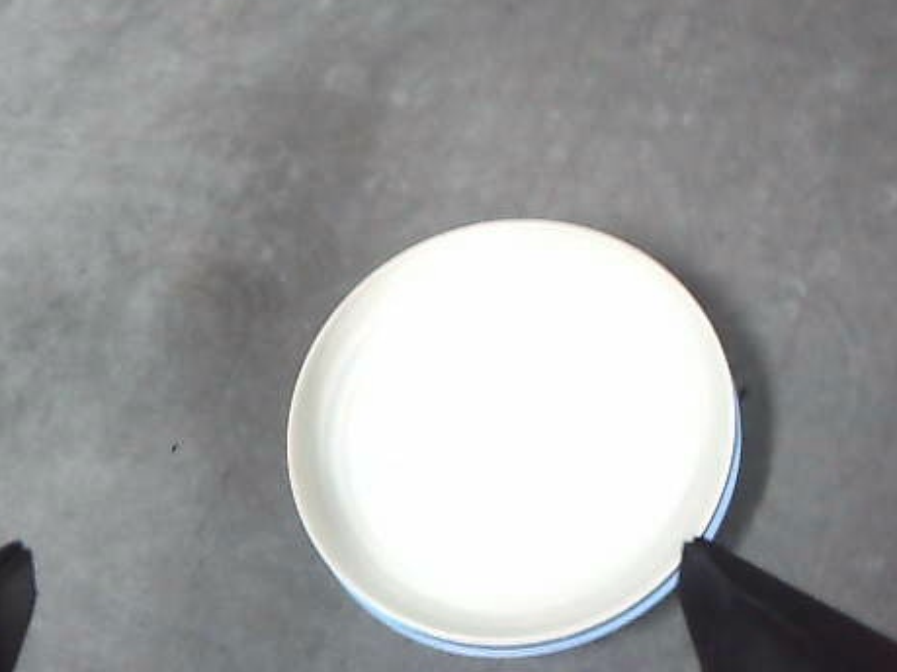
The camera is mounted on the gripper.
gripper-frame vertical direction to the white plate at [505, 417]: down
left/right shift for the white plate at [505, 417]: 72 millimetres to the right
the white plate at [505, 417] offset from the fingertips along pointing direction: 284 millimetres
